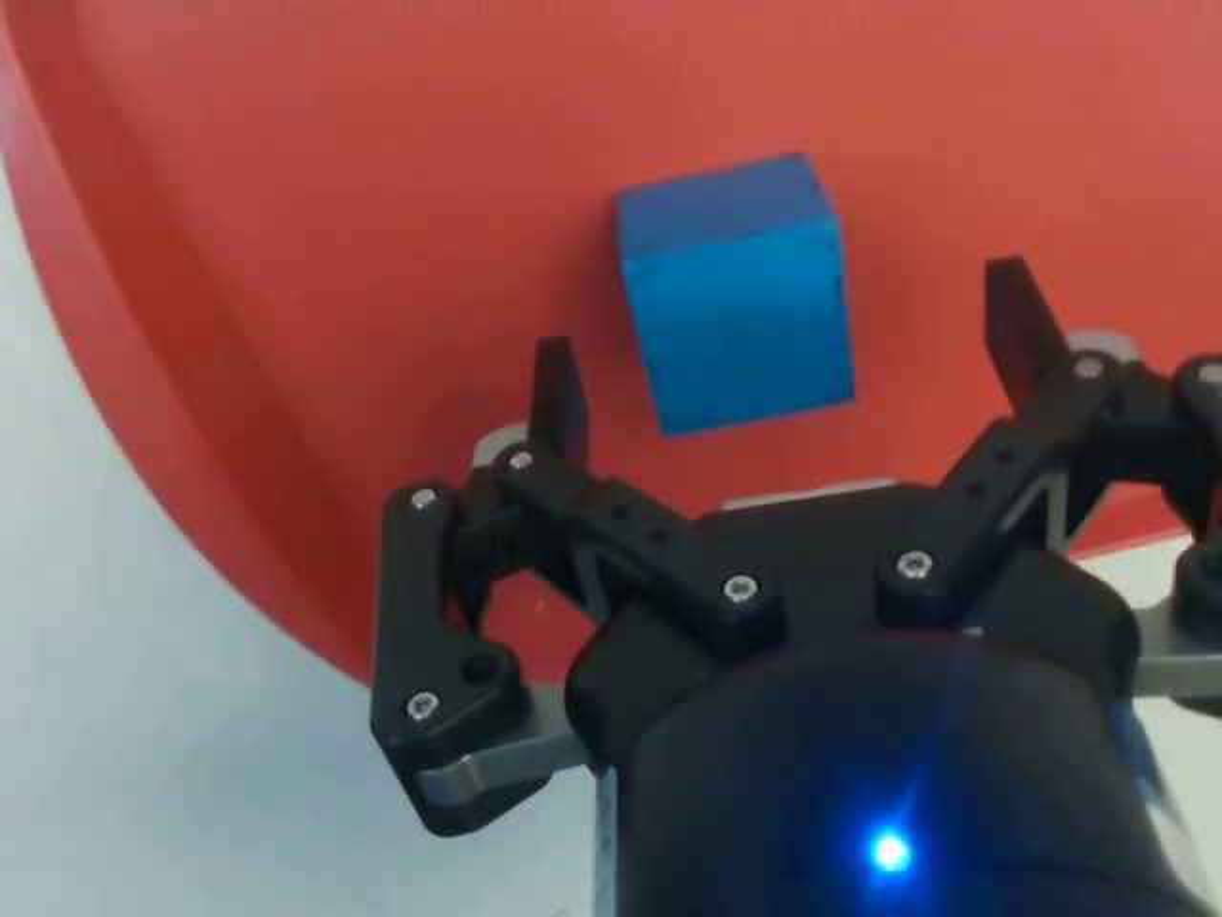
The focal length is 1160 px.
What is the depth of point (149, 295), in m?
0.298
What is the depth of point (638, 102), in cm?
29.2
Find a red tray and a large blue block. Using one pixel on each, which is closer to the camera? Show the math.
Red tray: at (289, 230), depth ≈ 30.9 cm
Large blue block: at (736, 293), depth ≈ 26.2 cm
Depths: 26.2 < 30.9
Answer: large blue block
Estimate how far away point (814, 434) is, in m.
0.349
